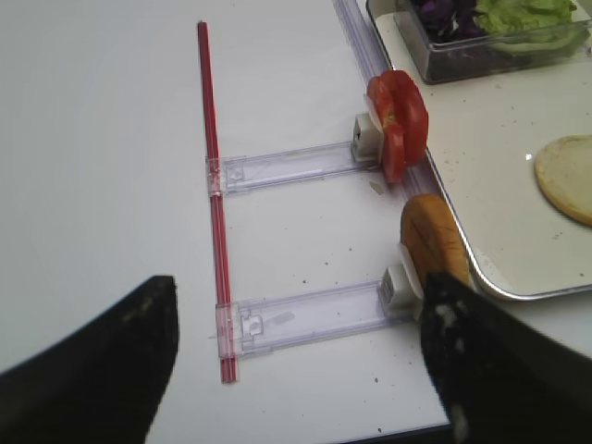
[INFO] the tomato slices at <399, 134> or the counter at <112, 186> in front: the tomato slices
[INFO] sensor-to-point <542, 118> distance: 42.1 centimeters
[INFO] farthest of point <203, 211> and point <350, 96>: point <350, 96>
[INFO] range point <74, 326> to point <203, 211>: 12.9 centimeters
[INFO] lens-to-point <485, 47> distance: 42.8 centimeters
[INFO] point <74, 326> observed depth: 33.8 centimeters
